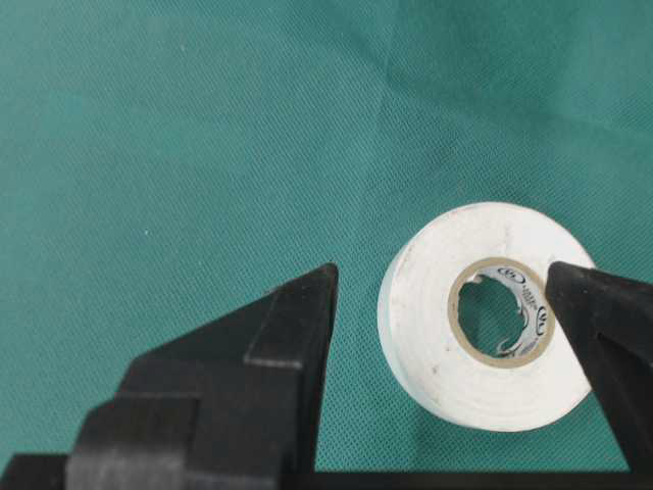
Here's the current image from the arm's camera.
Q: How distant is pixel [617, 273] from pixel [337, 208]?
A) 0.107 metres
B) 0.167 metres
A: A) 0.107 metres
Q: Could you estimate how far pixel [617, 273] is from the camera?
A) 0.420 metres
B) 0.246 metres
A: B) 0.246 metres
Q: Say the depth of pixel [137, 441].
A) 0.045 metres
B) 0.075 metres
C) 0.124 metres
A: B) 0.075 metres
